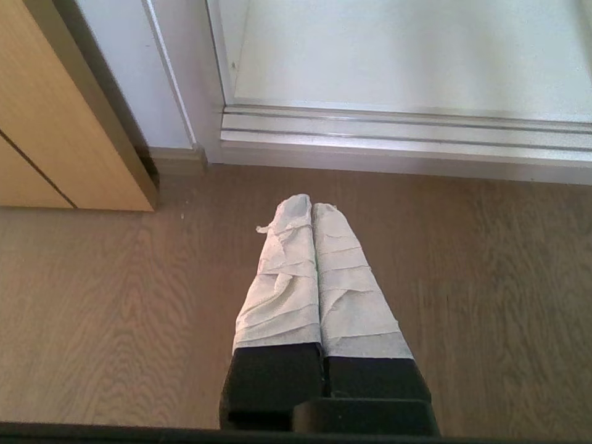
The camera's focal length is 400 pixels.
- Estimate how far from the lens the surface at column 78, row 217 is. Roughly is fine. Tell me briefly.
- Roughly 79 cm.
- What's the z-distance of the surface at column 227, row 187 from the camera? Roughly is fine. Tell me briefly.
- 83 cm from the camera.
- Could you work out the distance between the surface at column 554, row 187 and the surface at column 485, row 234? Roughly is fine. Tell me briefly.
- Somewhere around 20 cm.
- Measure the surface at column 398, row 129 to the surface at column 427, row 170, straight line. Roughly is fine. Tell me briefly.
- My estimate is 11 cm.
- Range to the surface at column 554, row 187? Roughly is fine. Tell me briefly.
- The surface at column 554, row 187 sits about 87 cm away.
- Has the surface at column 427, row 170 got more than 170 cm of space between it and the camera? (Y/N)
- N
